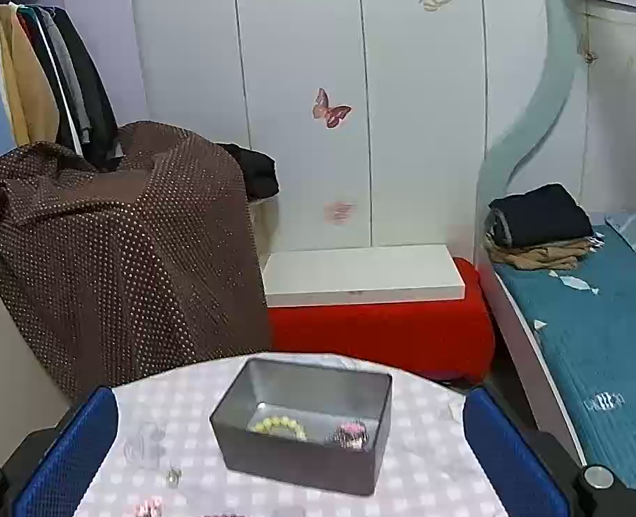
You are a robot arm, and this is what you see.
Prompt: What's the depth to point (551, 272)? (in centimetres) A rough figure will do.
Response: 116 centimetres

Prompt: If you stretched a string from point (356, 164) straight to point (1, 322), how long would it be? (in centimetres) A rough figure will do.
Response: 116 centimetres

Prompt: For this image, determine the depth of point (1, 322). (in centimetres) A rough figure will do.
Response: 82 centimetres

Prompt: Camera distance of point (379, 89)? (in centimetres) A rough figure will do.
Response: 130 centimetres

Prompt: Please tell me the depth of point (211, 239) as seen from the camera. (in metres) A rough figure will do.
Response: 0.95 metres

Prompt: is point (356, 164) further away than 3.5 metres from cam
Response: no

